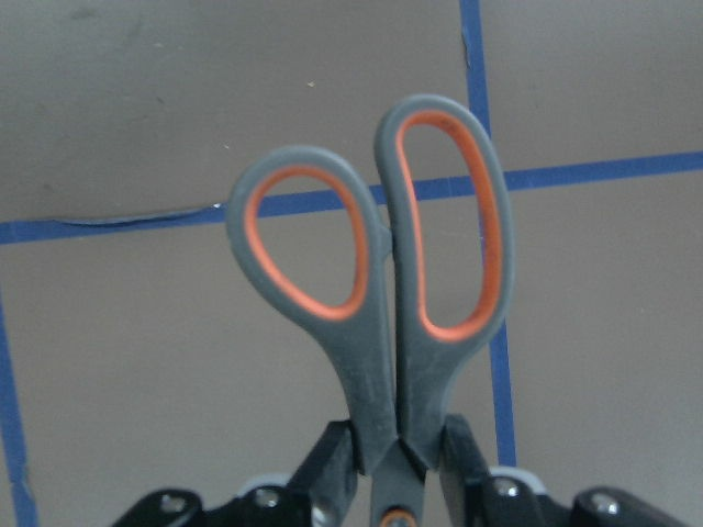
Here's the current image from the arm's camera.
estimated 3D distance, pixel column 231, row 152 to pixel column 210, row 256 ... 5 cm.
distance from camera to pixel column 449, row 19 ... 25 cm.
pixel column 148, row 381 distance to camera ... 24 cm.
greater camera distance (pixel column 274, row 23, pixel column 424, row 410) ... Pixel column 274, row 23.
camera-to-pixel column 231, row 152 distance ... 24 cm.
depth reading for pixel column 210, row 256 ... 24 cm.
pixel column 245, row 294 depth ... 25 cm.
